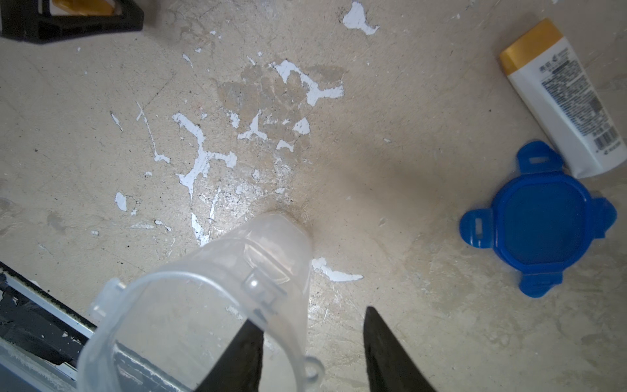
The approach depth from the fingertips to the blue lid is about 103 millimetres.
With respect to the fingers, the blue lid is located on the right.
